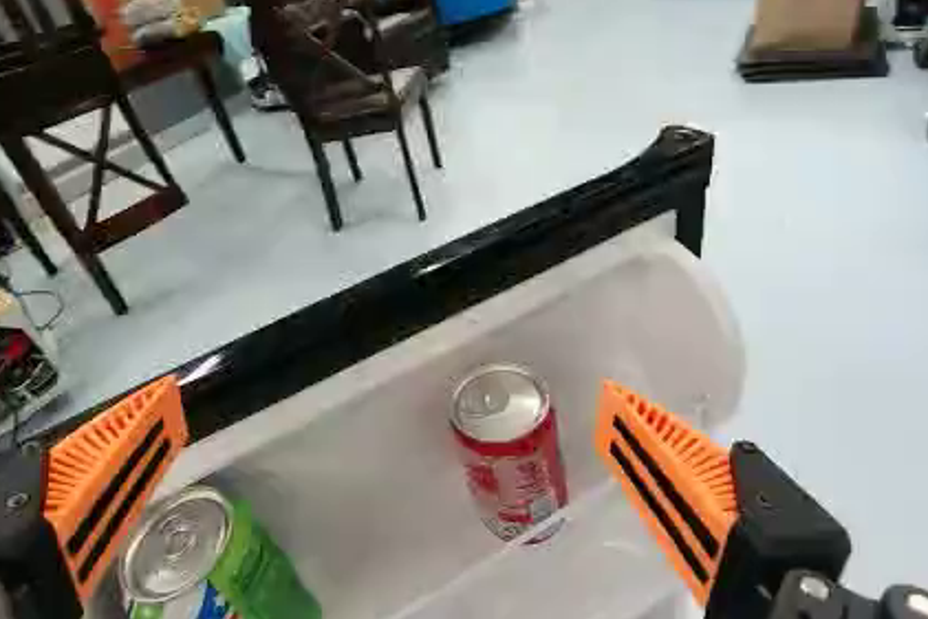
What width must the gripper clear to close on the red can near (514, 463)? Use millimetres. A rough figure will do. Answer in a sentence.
The estimated width of the red can near (514, 463) is 51 millimeters.
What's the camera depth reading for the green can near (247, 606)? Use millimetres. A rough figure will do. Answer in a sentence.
From the lens, the green can near (247, 606) is about 238 millimeters away.
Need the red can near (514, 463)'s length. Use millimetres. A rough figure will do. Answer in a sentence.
At full length, the red can near (514, 463) measures close to 96 millimeters.
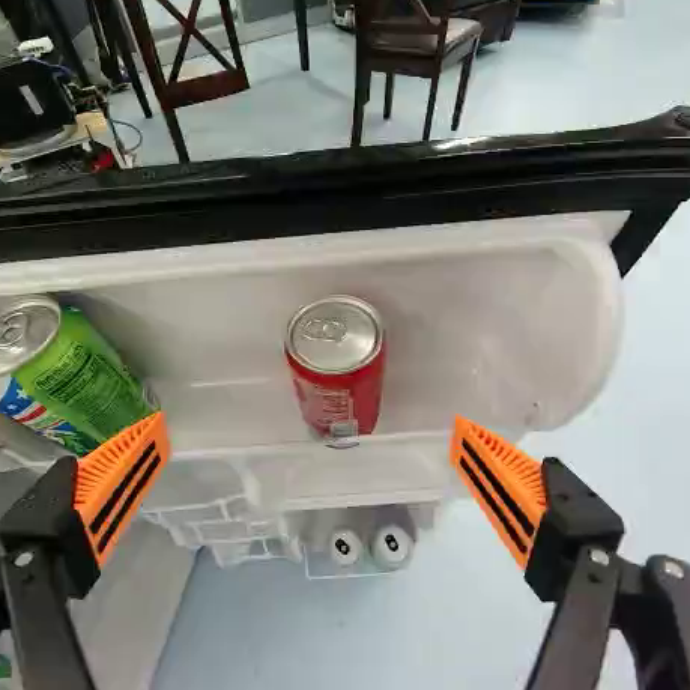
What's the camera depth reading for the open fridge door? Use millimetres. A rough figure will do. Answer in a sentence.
From the lens, the open fridge door is about 163 millimeters away.
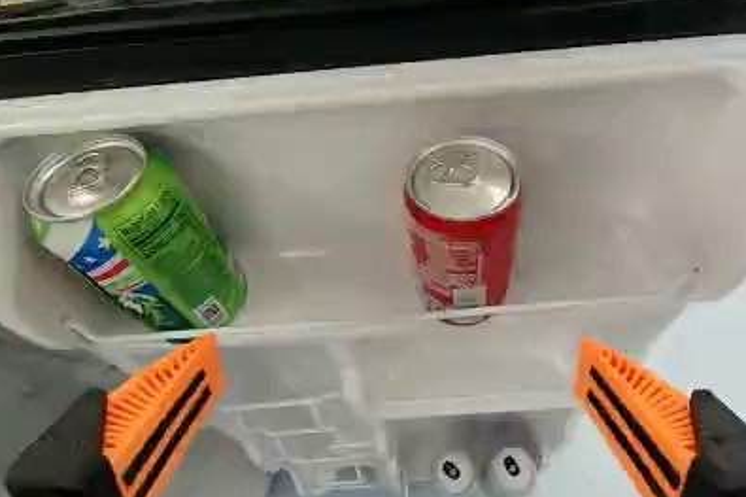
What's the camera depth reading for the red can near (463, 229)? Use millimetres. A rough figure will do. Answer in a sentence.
From the lens, the red can near (463, 229) is about 199 millimeters away.
